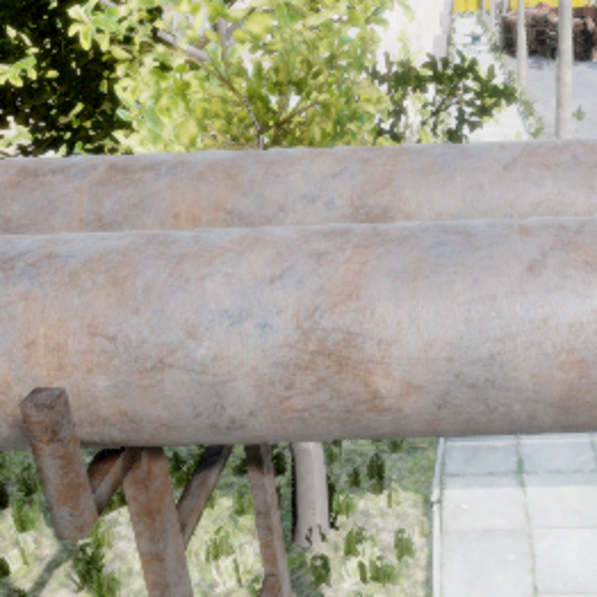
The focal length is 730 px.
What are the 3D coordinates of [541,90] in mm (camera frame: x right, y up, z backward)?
(12551, 10831, -35303)

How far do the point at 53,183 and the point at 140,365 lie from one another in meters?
1.31

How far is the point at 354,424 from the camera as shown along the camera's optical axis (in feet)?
6.13

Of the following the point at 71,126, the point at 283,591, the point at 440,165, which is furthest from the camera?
the point at 71,126

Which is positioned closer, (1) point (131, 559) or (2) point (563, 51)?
(1) point (131, 559)

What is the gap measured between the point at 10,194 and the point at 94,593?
638 cm

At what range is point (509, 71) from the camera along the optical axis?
41207mm

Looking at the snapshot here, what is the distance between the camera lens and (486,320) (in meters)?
1.68

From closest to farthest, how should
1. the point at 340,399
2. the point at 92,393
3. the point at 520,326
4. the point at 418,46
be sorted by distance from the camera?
the point at 520,326 < the point at 340,399 < the point at 92,393 < the point at 418,46

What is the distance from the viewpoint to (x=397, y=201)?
2597mm

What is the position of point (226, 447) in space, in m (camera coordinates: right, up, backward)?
(-0.24, -0.56, -3.02)

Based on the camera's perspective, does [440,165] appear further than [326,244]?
Yes

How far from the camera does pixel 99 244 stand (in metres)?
2.05

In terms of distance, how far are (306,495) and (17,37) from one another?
17.6 feet

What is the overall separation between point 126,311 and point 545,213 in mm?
1440

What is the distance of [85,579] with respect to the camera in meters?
8.74

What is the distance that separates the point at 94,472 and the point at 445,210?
136cm

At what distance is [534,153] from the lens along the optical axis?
2.56 m

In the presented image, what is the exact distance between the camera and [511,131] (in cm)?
2708

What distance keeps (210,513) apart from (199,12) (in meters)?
6.64

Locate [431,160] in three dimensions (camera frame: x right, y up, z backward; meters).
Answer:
(0.50, 0.52, -2.64)

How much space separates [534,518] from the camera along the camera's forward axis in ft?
27.4

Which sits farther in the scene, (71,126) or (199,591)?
(199,591)
